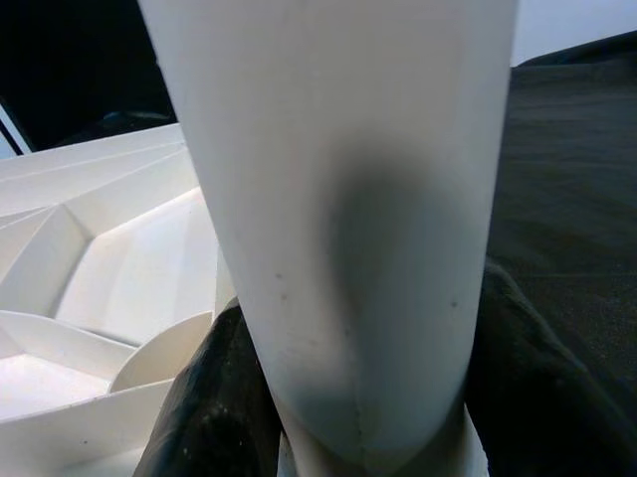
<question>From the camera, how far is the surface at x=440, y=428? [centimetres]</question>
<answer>6.4 cm</answer>
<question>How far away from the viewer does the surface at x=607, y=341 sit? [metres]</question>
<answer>0.237 m</answer>
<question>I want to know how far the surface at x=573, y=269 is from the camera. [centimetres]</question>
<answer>29.4 cm</answer>
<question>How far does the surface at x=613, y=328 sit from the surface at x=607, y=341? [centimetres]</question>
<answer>1.4 cm</answer>
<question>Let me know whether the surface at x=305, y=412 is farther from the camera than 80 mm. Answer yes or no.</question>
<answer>no</answer>
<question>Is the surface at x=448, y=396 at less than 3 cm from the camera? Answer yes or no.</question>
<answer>no</answer>
